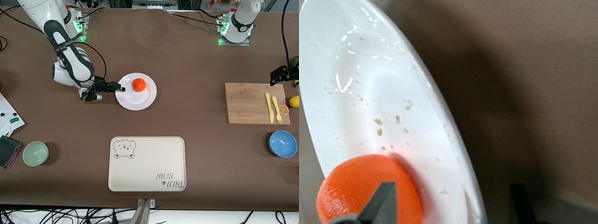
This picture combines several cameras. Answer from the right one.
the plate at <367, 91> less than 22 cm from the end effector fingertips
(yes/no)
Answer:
Yes
